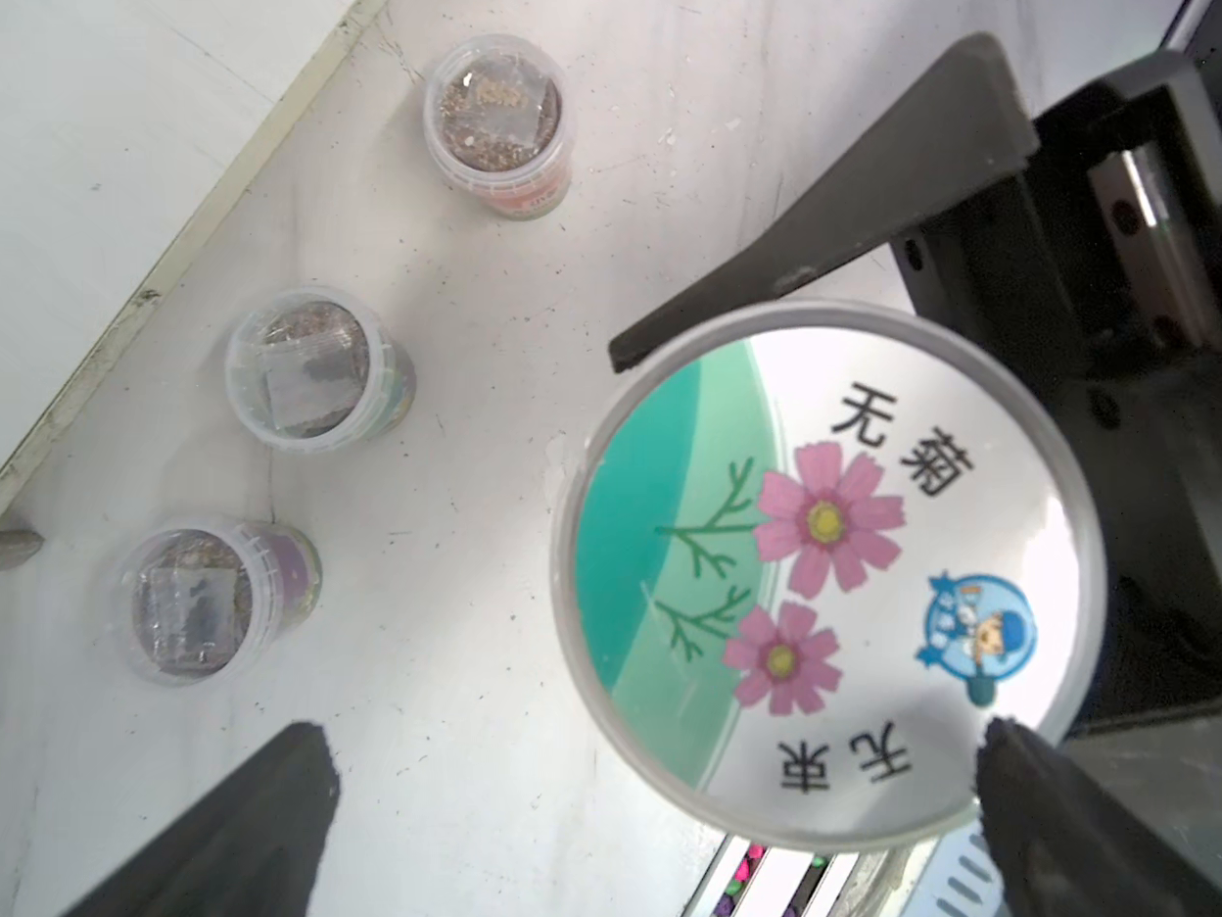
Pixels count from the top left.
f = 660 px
To fit around the pink-flower lid, the fingers should spread 82 mm.
The range from the camera to the pink-flower lid is 101 mm.
